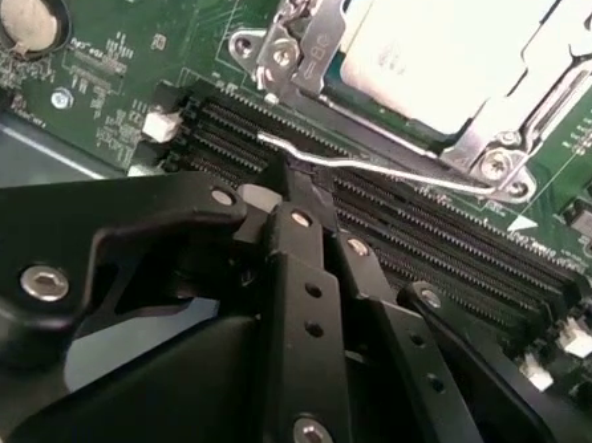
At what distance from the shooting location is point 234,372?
0.251 ft

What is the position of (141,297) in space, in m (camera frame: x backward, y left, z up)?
(-0.101, 0.030, -0.015)

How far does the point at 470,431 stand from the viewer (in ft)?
0.26

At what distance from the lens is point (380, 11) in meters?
0.14

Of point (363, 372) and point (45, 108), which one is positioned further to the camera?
point (45, 108)

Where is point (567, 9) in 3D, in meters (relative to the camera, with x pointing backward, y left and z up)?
(-0.131, -0.066, 0.052)

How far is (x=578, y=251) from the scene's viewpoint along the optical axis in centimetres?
17.2

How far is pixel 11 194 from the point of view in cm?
7.8

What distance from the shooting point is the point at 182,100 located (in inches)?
6.08

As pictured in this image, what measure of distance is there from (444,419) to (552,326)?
113mm

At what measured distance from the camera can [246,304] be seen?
0.10 m

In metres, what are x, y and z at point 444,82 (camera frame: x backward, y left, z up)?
(-0.145, -0.040, 0.038)

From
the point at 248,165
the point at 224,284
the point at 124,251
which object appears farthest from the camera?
the point at 248,165

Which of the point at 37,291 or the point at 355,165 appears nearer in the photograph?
the point at 37,291

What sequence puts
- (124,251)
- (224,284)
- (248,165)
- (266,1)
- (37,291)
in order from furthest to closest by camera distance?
(248,165)
(266,1)
(224,284)
(124,251)
(37,291)

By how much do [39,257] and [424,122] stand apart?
113mm

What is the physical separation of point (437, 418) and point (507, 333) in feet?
0.41

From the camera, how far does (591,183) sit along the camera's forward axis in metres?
0.16

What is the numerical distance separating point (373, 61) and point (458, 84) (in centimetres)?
2.4

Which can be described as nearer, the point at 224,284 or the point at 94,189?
the point at 94,189

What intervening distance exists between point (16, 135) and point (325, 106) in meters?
0.11

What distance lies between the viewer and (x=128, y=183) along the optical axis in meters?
0.10

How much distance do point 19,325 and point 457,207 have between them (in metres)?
0.14
